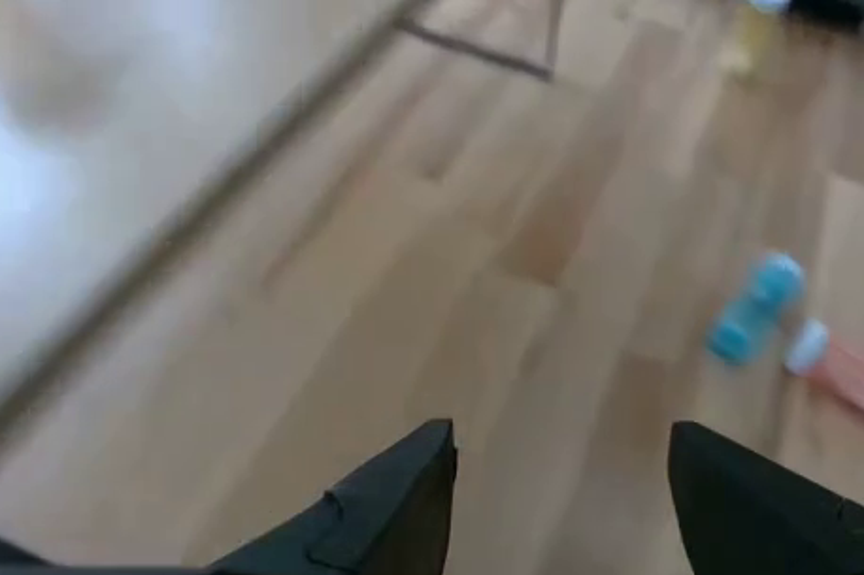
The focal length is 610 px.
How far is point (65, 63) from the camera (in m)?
0.40
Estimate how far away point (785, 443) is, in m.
0.29
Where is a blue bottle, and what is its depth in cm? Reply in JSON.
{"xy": [736, 338], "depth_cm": 30.7}
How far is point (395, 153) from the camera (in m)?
0.38
